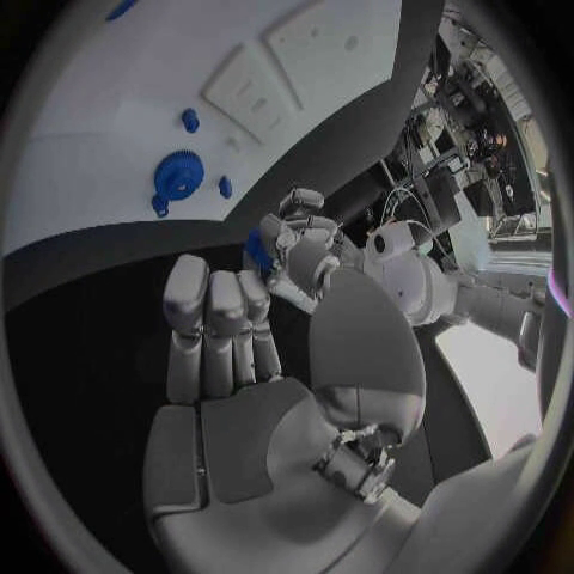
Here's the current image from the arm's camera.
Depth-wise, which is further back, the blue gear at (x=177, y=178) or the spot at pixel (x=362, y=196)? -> The spot at pixel (x=362, y=196) sits farther back.
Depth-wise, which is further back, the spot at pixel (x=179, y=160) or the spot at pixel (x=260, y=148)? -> The spot at pixel (x=260, y=148) sits farther back.
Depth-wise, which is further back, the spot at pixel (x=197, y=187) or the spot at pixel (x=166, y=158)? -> The spot at pixel (x=197, y=187) sits farther back.
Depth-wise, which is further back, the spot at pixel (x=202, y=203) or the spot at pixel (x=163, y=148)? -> The spot at pixel (x=202, y=203) sits farther back.
